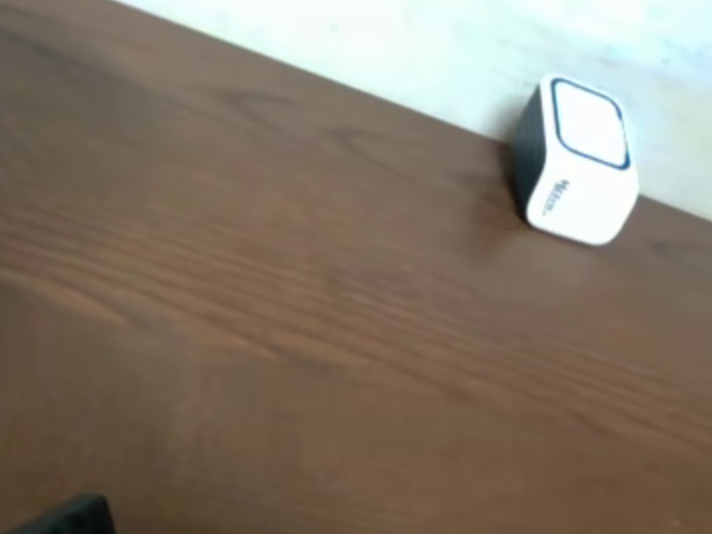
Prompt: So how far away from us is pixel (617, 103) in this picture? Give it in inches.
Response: 21.8 in

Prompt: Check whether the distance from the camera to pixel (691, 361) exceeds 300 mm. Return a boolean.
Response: true

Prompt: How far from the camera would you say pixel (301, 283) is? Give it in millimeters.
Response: 369 mm

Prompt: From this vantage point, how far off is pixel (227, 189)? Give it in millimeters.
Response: 413 mm

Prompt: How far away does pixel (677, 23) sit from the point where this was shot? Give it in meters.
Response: 0.560 m

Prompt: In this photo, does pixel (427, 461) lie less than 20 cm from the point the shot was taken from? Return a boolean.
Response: false

